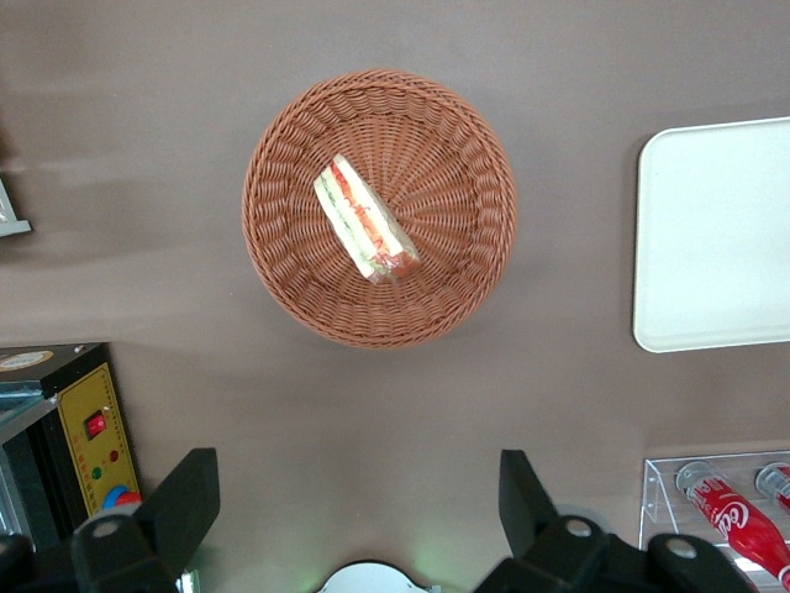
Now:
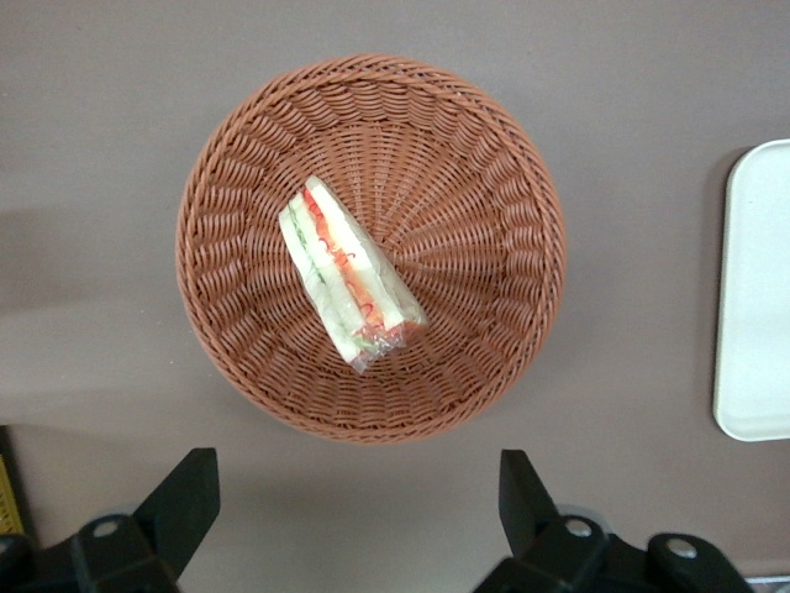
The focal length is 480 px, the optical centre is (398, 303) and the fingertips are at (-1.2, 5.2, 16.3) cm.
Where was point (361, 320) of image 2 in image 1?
[375, 250]
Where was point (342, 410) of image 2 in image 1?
[358, 325]
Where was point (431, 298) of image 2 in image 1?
[423, 243]
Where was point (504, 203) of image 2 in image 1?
[475, 174]
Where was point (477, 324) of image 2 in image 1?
[456, 263]
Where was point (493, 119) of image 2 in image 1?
[465, 114]
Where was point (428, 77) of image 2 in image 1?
[420, 85]
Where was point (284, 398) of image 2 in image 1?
[317, 315]
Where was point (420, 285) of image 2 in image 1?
[415, 234]
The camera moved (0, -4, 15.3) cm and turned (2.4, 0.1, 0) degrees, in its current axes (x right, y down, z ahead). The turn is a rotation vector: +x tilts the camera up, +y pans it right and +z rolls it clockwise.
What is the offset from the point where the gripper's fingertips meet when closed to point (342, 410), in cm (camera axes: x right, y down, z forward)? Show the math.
Same point in image 1: (358, 325)
Lens distortion: small
Corrected for the turn = (358, 325) rotated by (-2.4, -0.1, 0) degrees = (357, 345)
Shift in y = 345 - 410 = -65 px
Pixels from centre = 345 - 303 = 42 px
Depth = (focal length · move down - pixels from centre · move ahead) / shift = (480 · (-4) - 42 · 15.3) / (-65) = (-1920 - 642.6) / (-65) = -2562.6 / (-65) = 39.4 cm
Right of the camera = (x - centre x) · depth / focal length = (342 - 398) · 39.4 / 480 = -4.6 cm
Down from the camera = (y - centre y) · depth / focal length = (410 - 303) · 39.4 / 480 = 8.8 cm
From the fingertips = (right, down, depth) - fingertips = (-4.6, 8.8, 39.4) - (-1.2, 5.2, 16.3) = (-3.4, 3.6, 23.1) cm
Is that point where the fingertips would close? no
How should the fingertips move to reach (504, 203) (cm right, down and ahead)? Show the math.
Same point in image 1: (475, 174)
Lens distortion: small
Corrected for the turn = (475, 174) rotated by (-2.4, -0.1, 0) degrees = (473, 195)
Shift in x = 473 - 504 = -31 px
Pixels from centre = 473 - 398 = 75 px
Depth = (focal length · move right - pixels from centre · move ahead) / shift = (480 · 0 - 75 · 15.3) / (-31) = (0 - 1147.5) / (-31) = -1147.5 / (-31) = 37.0 cm
Right of the camera = (x - centre x) · depth / focal length = (504 - 398) · 37.0 / 480 = 8.2 cm
Down from the camera = (y - centre y) · depth / focal length = (203 - 303) · 37.0 / 480 = -7.7 cm
From the fingertips = (right, down, depth) - fingertips = (8.2, -7.7, 37.0) - (-1.2, 5.2, 16.3) = (9.4, -12.9, 20.7) cm
Is that point where the fingertips would close? no
